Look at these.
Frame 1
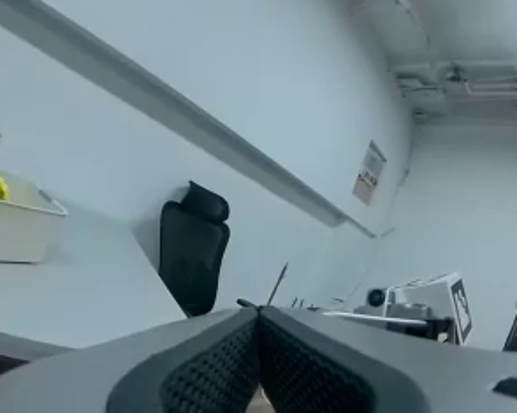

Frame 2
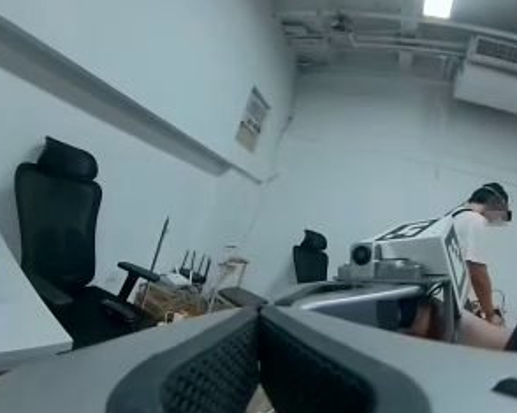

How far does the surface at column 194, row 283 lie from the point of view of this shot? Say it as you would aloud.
Two hundred seven centimetres
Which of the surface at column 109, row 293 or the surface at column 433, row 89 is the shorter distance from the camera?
The surface at column 109, row 293
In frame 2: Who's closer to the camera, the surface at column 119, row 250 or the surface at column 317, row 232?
The surface at column 119, row 250
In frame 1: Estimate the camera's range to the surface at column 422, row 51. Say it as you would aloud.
One hundred ninety-seven centimetres
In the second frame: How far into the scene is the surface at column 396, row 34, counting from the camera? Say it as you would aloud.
Two hundred fourteen centimetres
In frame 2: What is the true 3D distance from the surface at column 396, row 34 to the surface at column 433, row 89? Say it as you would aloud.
Seventy-five centimetres
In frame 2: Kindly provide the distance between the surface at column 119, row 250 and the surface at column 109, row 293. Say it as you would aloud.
Forty-six centimetres
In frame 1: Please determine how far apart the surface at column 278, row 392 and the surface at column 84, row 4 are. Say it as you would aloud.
One hundred thirty-six centimetres
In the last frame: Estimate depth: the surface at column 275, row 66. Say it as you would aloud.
Two hundred forty-eight centimetres
